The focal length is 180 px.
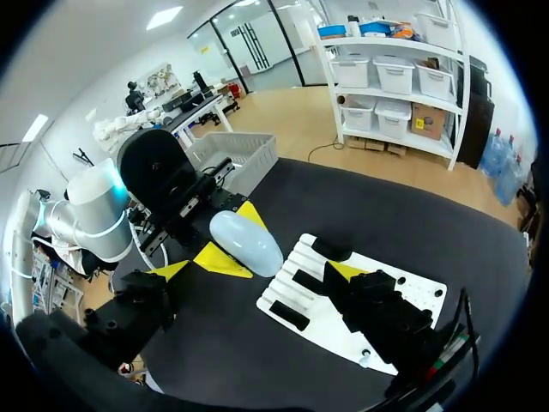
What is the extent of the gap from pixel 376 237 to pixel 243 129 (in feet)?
8.553

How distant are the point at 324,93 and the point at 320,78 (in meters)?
0.639

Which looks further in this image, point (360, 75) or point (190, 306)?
point (360, 75)

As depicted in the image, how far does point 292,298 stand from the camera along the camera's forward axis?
25.6 cm

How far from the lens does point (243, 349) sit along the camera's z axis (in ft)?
0.733

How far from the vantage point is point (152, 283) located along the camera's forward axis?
0.218ft

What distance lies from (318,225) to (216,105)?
1795 mm

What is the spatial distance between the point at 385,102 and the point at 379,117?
20.5cm

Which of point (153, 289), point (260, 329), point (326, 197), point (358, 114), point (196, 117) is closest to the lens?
point (153, 289)

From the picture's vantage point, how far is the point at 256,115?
2740 mm

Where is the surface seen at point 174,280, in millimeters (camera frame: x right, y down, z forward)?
(-48, 43, 83)

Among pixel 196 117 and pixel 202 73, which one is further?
pixel 202 73

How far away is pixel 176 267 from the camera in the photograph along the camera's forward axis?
0.094 m

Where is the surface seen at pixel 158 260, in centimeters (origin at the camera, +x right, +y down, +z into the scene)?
(-29.2, 16.6, 42.1)

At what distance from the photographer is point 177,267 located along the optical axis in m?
0.094

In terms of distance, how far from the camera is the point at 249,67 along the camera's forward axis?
3241 millimetres

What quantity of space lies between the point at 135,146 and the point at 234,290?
0.285 meters

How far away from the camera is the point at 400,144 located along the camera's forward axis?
124.2 cm

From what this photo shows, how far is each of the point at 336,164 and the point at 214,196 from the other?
1.479 m

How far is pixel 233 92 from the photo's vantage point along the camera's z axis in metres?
3.575

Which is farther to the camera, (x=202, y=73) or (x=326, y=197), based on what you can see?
(x=202, y=73)

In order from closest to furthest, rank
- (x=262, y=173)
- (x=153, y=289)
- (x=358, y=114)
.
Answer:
(x=153, y=289)
(x=262, y=173)
(x=358, y=114)

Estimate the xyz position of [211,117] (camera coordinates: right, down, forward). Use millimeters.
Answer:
(-1094, -1731, 3393)
